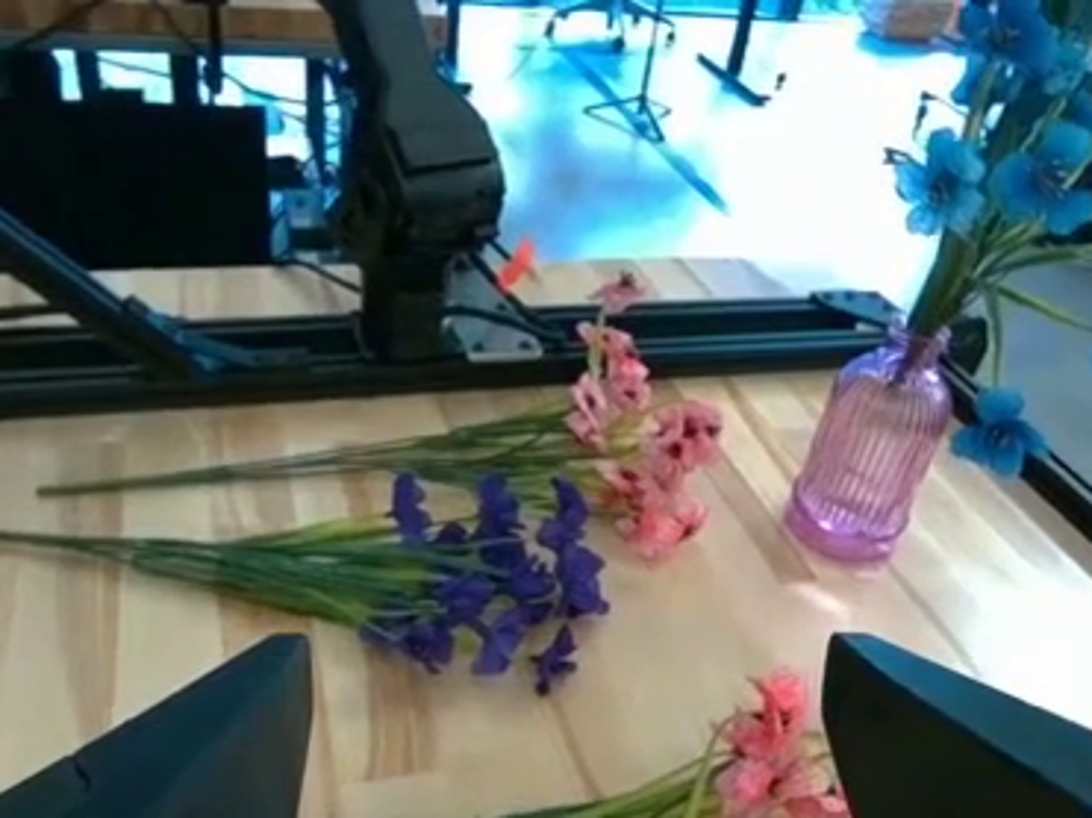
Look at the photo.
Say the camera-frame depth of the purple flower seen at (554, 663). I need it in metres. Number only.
0.43
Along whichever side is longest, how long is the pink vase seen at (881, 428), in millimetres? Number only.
126
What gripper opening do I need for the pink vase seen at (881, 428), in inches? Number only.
2
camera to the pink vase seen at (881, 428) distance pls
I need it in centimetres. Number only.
48
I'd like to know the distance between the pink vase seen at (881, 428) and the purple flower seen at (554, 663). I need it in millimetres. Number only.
207
